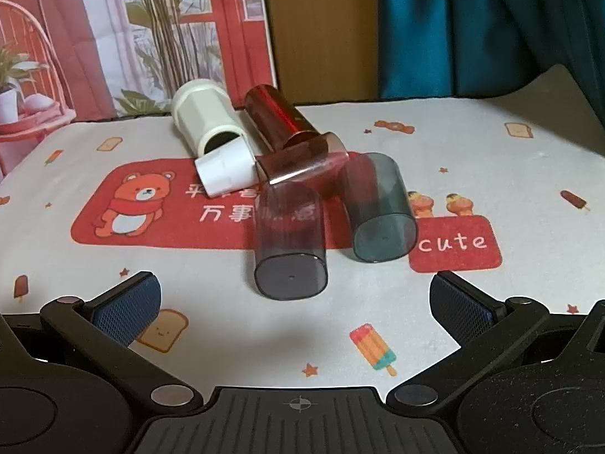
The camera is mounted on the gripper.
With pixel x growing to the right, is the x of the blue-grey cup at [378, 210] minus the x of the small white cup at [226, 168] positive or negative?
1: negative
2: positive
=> 2
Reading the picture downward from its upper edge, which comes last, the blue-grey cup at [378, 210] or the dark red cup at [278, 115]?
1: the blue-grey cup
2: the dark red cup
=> 1
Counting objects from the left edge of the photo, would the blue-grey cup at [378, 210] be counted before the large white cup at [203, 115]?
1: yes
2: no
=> 2
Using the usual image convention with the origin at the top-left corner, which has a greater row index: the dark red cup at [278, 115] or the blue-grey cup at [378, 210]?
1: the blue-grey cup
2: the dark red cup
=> 1
